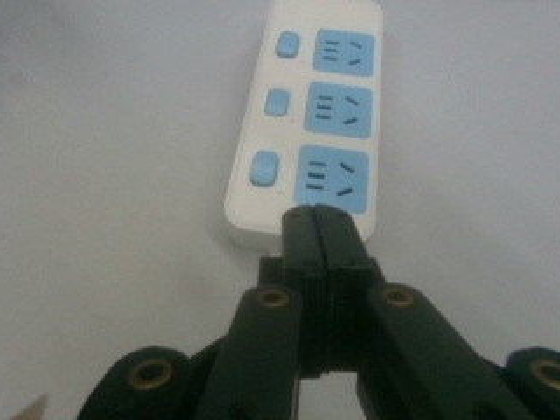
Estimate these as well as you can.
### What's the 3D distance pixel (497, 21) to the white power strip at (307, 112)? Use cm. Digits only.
18.8

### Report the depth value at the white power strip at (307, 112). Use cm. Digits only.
20.1

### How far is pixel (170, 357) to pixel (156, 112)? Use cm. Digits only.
20.2

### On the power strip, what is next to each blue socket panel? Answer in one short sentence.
A small blue switch is next to each socket panel.

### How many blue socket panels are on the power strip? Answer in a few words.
Three socket panels

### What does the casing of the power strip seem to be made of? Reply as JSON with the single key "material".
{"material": "plastic"}

